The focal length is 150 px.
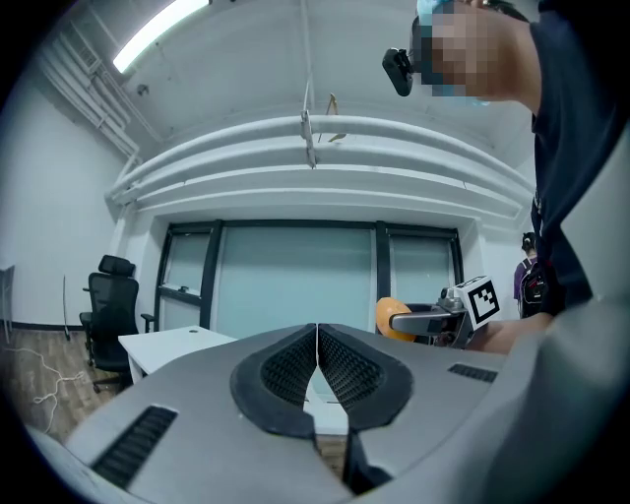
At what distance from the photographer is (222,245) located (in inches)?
59.08

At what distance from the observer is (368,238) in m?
1.409

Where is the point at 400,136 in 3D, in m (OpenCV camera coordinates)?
(0.497, -0.683, 0.687)

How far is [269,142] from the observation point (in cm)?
91.1

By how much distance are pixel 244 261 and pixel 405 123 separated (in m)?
1.746

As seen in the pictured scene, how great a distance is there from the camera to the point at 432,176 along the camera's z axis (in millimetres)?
1014

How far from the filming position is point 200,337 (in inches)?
29.55

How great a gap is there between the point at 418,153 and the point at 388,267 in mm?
963

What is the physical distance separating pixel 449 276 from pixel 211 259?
2535 mm

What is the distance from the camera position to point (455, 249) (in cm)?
126.9

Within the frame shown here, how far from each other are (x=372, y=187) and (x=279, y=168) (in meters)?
0.801

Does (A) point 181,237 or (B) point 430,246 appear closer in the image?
(B) point 430,246

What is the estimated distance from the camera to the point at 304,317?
128.4cm

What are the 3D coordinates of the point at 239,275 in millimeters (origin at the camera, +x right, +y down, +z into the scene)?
(-795, 255, 1420)

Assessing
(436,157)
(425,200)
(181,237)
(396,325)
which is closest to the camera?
(396,325)

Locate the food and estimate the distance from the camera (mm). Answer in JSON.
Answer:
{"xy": [386, 316], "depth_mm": 214}

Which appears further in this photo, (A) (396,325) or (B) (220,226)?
(B) (220,226)

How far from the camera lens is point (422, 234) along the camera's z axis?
1.300 meters
